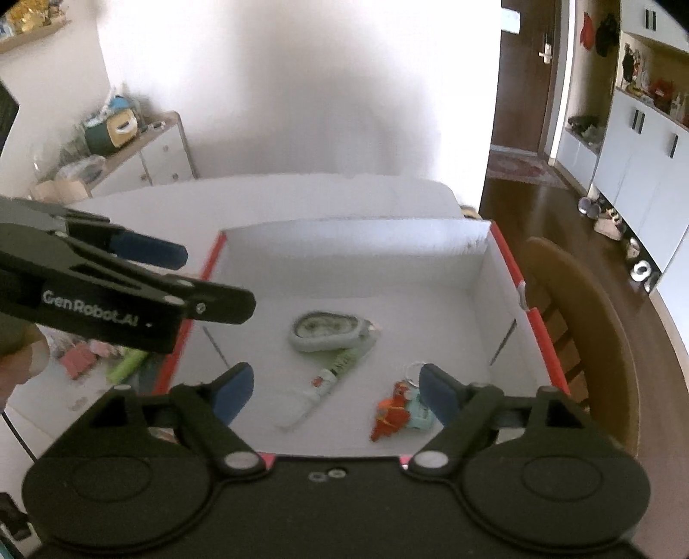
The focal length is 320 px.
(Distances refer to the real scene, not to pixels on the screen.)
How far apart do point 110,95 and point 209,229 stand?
3.326 feet

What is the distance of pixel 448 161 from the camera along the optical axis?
1091 mm

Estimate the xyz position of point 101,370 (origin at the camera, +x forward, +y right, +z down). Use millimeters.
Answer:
(301, -287, 88)

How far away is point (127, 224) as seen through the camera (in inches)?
20.79

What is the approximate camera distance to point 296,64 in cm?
86.9

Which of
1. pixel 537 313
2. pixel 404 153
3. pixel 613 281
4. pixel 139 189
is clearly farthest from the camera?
pixel 613 281

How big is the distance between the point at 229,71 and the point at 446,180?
914 millimetres

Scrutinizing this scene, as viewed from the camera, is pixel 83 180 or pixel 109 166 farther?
pixel 109 166

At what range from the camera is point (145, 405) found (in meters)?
0.075

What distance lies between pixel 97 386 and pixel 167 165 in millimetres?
1004

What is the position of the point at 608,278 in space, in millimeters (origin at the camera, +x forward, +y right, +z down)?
(1290, 1436, -99)

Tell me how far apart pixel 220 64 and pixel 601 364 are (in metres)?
1.296

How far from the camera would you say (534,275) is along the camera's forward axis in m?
0.396

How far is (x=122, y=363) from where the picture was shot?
0.929 feet

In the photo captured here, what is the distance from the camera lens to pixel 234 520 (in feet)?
0.132

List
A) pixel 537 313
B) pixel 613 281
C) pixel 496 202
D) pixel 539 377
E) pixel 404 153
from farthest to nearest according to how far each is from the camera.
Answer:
pixel 496 202 → pixel 613 281 → pixel 404 153 → pixel 537 313 → pixel 539 377

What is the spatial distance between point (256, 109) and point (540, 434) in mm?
1233

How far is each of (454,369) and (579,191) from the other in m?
2.399

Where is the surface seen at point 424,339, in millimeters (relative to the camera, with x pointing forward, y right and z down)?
(326, 86, 44)

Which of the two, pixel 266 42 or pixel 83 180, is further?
pixel 266 42

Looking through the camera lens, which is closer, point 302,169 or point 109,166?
point 109,166

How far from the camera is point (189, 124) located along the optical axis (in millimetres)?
1039

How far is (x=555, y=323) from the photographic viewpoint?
0.376 metres
